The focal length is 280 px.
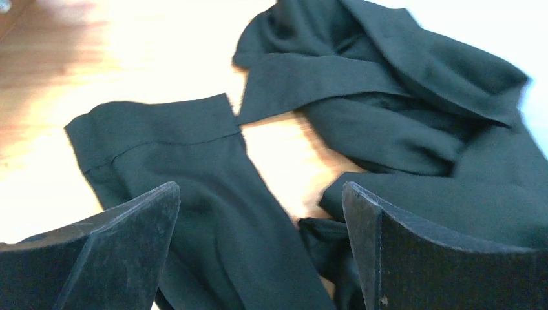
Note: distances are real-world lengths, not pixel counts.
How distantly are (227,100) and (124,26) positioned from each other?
0.134 meters

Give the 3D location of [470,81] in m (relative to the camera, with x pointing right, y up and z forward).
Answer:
(0.155, 0.056, 0.215)

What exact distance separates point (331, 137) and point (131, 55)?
0.199m

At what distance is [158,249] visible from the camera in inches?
4.82

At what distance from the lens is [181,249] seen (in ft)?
0.578

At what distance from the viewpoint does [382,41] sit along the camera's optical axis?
0.684 feet

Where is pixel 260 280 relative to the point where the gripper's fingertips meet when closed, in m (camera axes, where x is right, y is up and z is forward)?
(-0.001, -0.053, 0.009)

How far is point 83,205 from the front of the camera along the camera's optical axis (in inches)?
7.47

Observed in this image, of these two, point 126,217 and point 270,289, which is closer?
point 126,217

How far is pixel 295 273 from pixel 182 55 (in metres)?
0.223

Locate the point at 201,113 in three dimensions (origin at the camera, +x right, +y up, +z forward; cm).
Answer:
(-5.9, 3.4, 23.7)

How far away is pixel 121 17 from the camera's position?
279mm

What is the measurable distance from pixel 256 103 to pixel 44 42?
0.198 m

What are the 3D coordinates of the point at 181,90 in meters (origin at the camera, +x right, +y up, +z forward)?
(-0.082, 0.057, 0.252)

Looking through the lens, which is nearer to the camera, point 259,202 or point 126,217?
point 126,217

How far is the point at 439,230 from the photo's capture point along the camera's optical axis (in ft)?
0.279

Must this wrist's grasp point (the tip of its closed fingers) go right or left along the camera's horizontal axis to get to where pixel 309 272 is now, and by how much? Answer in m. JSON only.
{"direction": "right", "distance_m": 0.028}

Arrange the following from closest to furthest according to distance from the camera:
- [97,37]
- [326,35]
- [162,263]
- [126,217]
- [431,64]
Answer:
[126,217] → [162,263] → [431,64] → [326,35] → [97,37]

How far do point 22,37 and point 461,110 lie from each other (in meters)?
0.363

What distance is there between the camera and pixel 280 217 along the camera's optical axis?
184 mm

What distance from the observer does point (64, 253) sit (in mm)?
67

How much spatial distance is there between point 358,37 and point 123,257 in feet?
0.749

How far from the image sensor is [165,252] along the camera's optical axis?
131mm

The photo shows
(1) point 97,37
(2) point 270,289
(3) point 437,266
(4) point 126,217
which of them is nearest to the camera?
(3) point 437,266

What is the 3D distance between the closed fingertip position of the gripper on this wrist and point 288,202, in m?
0.077

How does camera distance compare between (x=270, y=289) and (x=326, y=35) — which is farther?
(x=326, y=35)

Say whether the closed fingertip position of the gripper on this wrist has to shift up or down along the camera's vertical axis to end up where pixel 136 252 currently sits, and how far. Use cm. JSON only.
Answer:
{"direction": "down", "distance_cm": 1.7}
